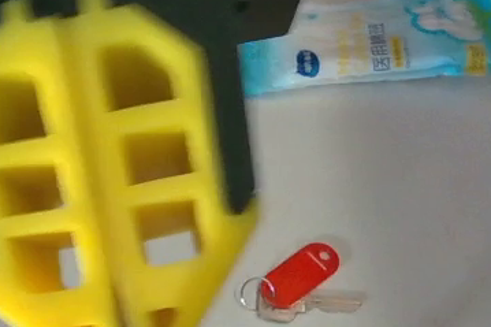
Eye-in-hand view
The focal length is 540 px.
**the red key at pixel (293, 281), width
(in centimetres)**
Roughly 2 centimetres.

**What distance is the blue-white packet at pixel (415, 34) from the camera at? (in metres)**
Roughly 0.35 metres from the viewpoint.

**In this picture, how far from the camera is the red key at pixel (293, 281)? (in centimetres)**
The depth is 29 centimetres.

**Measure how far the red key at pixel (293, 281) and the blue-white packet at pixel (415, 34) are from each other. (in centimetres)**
I'd say 19 centimetres.

